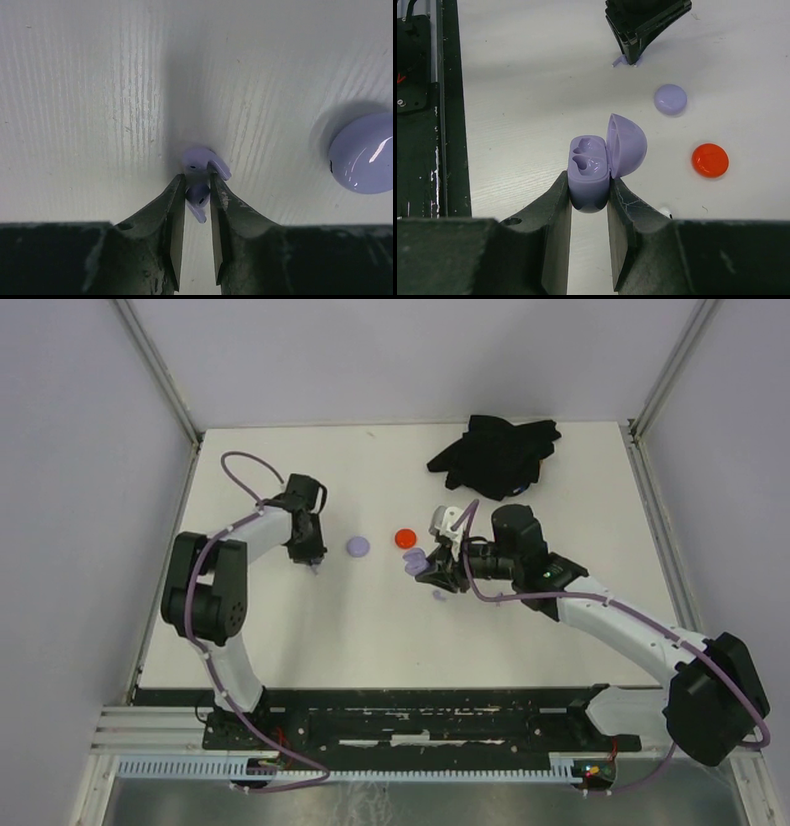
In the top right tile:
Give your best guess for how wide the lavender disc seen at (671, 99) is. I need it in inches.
2.0

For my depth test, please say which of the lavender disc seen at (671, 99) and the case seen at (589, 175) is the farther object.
lavender disc

